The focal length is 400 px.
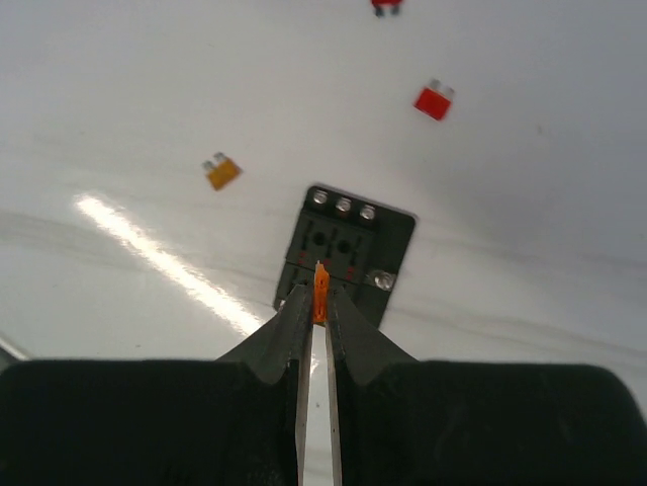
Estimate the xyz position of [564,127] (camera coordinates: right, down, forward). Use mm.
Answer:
(139, -69, 230)

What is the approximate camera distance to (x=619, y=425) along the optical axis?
0.100ft

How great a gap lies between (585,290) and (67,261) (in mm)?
342

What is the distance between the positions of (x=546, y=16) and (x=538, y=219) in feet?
0.38

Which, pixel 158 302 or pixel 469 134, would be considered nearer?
pixel 469 134

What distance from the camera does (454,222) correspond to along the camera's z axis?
0.24m

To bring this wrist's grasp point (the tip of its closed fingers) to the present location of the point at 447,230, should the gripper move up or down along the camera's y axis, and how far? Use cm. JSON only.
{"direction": "up", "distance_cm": 2.7}

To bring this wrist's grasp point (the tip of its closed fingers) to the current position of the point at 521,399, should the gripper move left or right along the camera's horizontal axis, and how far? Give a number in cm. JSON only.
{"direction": "right", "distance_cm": 2.1}

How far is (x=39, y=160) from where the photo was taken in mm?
262

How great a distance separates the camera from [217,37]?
0.24 metres

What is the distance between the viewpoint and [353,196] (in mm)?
247

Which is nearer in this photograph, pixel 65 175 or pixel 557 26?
pixel 557 26

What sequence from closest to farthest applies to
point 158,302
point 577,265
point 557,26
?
point 557,26 → point 577,265 → point 158,302

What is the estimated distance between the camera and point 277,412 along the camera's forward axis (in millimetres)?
63

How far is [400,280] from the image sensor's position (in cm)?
25.4

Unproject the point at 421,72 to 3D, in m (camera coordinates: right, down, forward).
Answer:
(0.056, -0.101, 0.232)

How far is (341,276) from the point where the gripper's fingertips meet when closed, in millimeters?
89

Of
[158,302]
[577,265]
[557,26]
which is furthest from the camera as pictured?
[158,302]

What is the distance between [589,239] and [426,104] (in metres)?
0.13

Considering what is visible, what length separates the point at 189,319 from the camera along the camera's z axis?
27.1 cm

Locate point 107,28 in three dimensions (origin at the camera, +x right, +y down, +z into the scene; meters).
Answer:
(-0.135, -0.134, 0.243)

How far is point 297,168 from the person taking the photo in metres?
0.25

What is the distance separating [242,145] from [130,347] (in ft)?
0.53

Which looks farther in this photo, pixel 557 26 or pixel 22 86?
pixel 22 86

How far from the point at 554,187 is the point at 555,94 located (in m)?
0.05

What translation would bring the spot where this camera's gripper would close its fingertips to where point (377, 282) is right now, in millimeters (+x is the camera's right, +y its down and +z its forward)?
(37, 5, 98)

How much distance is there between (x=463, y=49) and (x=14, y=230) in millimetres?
315
